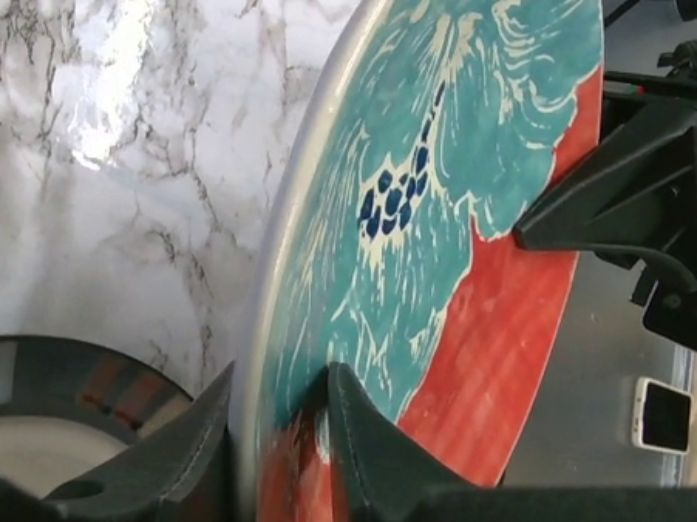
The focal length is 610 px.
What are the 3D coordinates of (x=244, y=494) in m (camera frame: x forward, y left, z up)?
(0.105, 0.019, -0.042)

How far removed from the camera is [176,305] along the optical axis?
0.290 meters

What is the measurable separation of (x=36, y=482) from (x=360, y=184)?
0.608 feet

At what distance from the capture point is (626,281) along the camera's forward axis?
68.8 centimetres

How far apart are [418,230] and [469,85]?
1.77 inches

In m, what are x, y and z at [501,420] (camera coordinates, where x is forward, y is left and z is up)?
(0.251, -0.063, -0.067)

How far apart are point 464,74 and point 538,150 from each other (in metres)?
0.064

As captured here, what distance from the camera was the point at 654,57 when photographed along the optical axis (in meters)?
0.763

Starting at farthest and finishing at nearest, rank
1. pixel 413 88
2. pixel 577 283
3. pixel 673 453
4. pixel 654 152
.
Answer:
pixel 673 453 > pixel 577 283 > pixel 654 152 > pixel 413 88

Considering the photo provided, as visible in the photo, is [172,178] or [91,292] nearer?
[91,292]

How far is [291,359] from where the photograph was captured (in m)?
0.121

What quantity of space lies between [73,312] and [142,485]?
0.668ft

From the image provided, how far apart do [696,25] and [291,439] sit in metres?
0.970

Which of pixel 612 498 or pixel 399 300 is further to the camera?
pixel 399 300

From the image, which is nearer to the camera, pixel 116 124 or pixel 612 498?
pixel 612 498

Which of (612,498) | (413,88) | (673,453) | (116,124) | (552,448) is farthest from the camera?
(673,453)

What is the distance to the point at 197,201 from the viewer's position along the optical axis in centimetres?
30.1

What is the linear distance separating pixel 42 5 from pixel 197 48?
7.5 centimetres

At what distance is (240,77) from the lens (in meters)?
0.325

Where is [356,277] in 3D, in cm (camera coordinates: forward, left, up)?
(15.4, -0.2, -0.4)

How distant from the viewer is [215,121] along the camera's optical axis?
0.312 m

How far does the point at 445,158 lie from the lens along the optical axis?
0.613ft

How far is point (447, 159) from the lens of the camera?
0.188m
